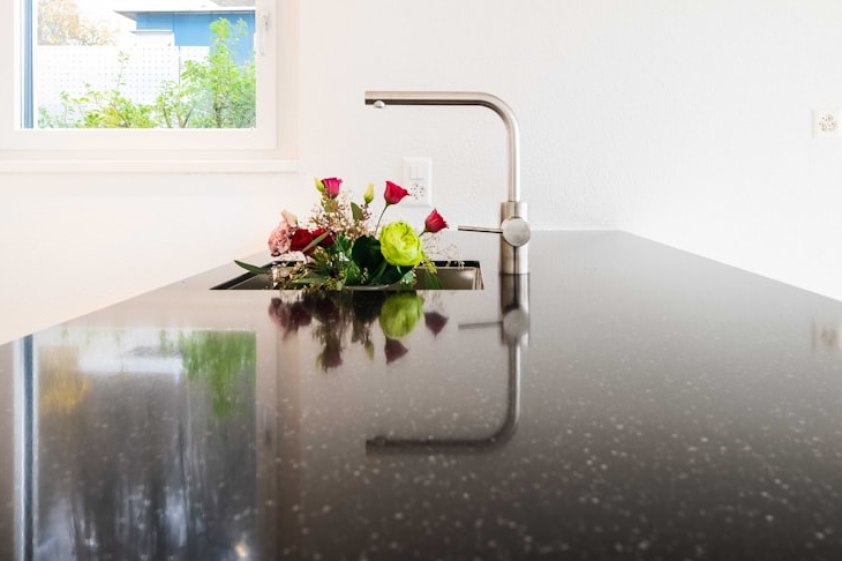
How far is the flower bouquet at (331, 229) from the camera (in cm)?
108.4
